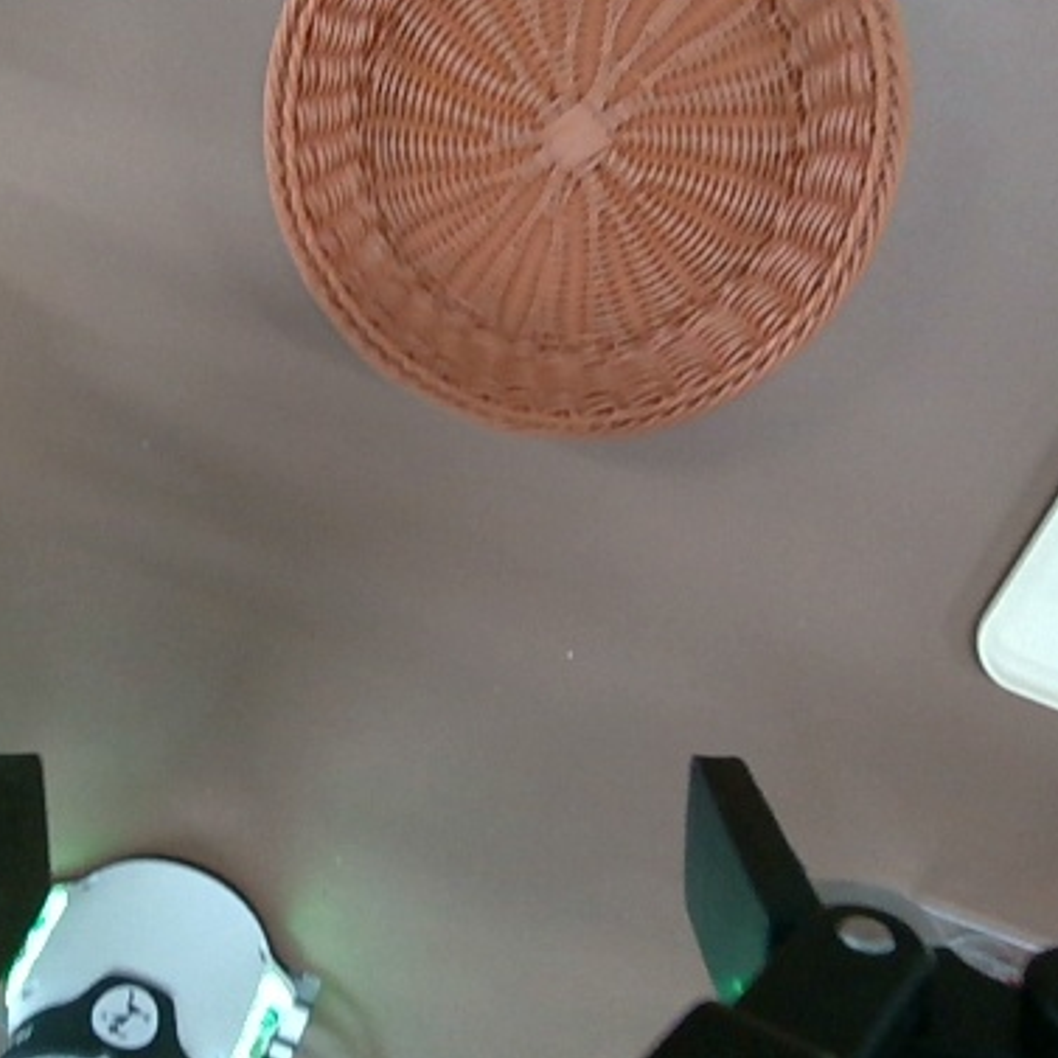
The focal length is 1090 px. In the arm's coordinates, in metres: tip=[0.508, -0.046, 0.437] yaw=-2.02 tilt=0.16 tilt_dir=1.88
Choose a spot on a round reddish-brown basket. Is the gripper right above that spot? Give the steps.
Round reddish-brown basket: pixel (590, 57)
Going straight down, the gripper lands at: (523, 301)
Error right in the image ≈ 0.033 m
Error up in the image ≈ 0.120 m
Image right, in the arm's axes = (cos(yaw), sin(yaw)) = (cos(-2.02), sin(-2.02)) = (-0.434, -0.901)
Image up, in the arm's axes = (-sin(yaw), cos(yaw)) = (0.901, -0.434)
Move = error right · image right + error up · image up = 0.033 · (-0.434, -0.901) + 0.120 · (0.901, -0.434) = (0.094, -0.082) m
New position = tip + move = (0.508, -0.046) + (0.094, -0.082) = (0.602, -0.128) m
Distance to move = √(0.094² + (-0.082)²) = 0.125 m
Lined up (within 0.02 m)? 0.125 ≥ 0.02, so no
